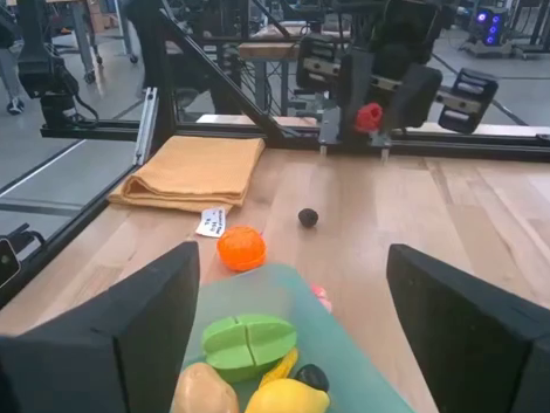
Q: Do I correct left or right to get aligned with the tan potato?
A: left
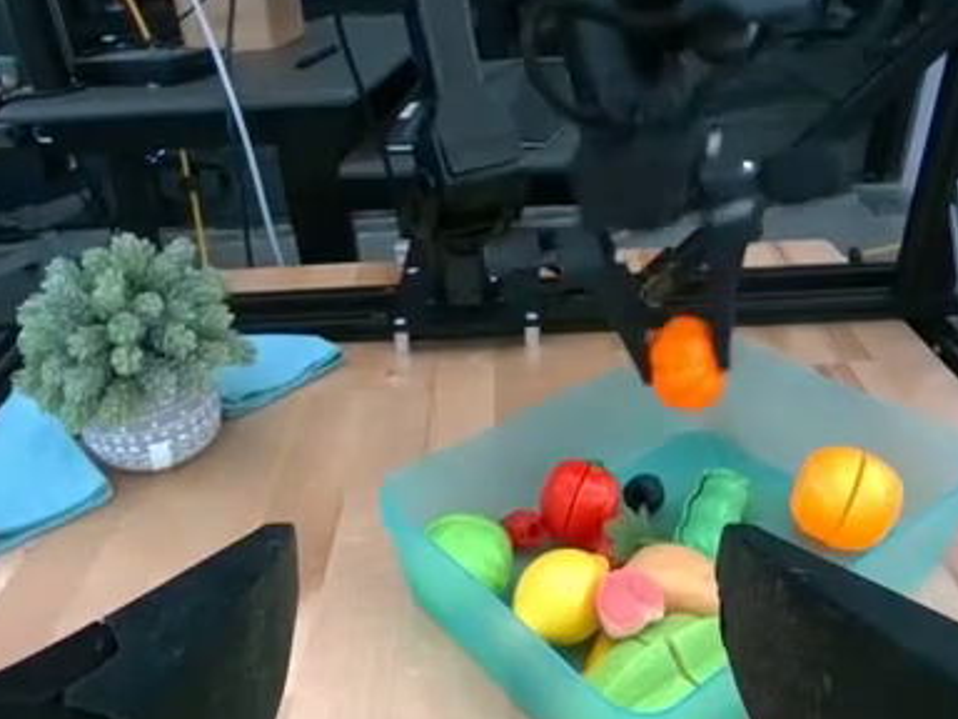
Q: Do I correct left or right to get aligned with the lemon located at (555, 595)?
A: right
